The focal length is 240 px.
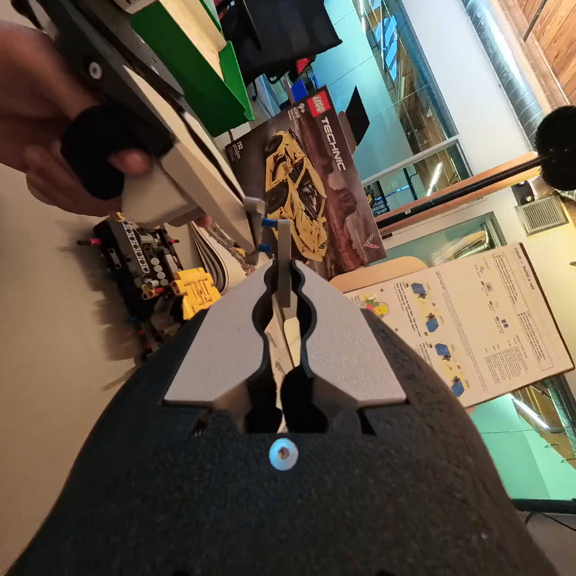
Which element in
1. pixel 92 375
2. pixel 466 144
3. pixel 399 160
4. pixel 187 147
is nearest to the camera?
pixel 187 147

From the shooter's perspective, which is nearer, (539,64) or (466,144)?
(539,64)

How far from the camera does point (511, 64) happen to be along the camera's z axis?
2.39 metres

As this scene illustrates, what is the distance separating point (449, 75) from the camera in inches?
131.31

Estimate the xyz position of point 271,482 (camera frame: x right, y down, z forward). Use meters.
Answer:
(-0.003, 0.037, 0.046)

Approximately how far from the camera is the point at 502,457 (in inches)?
133.63

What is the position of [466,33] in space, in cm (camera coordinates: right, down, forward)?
(240.7, -342.0, 325.0)

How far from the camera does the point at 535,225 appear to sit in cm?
296.8

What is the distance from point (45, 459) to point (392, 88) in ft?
17.13

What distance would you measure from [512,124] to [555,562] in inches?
203.30

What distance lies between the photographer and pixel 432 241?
372.0 cm

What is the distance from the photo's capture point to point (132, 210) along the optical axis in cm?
13.8

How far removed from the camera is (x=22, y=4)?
128 mm

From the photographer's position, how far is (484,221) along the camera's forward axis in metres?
3.42

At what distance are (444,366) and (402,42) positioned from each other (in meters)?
5.39

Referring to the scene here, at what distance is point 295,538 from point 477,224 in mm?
4494

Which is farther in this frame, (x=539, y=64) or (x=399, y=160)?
(x=399, y=160)
